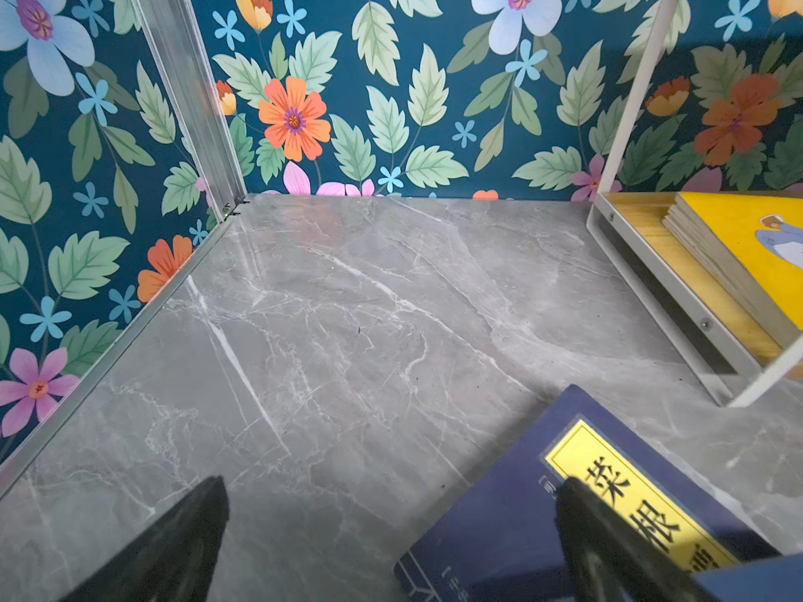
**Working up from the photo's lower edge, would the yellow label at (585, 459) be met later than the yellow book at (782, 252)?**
no

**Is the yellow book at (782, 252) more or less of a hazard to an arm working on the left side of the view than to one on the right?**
less

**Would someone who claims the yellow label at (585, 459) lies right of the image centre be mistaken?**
no

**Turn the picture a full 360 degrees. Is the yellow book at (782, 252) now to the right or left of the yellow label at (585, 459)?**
right

